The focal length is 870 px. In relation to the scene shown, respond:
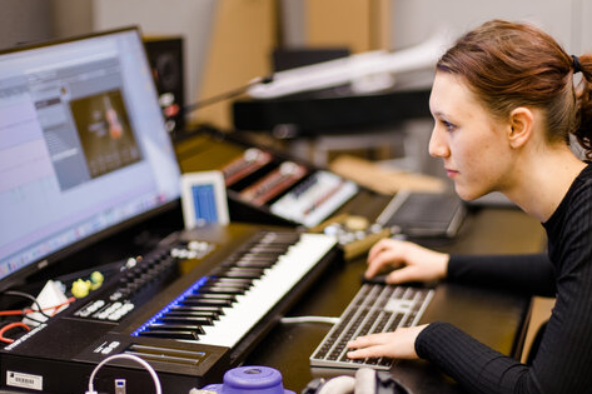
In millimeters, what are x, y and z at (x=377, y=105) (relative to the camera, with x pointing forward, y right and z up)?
(3006, 282, 316)

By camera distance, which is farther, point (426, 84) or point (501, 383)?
point (426, 84)

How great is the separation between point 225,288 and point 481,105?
58 centimetres

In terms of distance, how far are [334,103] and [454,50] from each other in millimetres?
1665

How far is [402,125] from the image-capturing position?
3544 millimetres

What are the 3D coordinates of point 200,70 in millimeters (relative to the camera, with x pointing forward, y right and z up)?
(4108, -442, 589)

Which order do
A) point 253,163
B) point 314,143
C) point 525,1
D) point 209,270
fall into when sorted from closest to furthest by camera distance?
point 209,270 < point 253,163 < point 525,1 < point 314,143

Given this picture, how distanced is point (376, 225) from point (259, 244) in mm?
370

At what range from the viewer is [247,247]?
1799mm

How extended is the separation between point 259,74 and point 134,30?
6.89 feet

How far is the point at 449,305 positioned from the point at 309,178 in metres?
0.84

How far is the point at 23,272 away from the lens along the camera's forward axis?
59.7 inches

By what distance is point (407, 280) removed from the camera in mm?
1712

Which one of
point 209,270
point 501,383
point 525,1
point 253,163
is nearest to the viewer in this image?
point 501,383

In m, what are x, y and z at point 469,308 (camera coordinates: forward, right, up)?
(1.60, 0.32, -0.21)

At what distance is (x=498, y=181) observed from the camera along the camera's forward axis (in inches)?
51.7

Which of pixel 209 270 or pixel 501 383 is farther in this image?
pixel 209 270

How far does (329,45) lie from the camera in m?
3.82

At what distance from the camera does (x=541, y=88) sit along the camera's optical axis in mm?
1250

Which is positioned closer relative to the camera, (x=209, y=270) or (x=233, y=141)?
(x=209, y=270)

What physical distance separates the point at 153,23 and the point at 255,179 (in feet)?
6.81

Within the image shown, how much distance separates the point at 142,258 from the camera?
5.79 ft

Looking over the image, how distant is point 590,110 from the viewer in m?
1.34
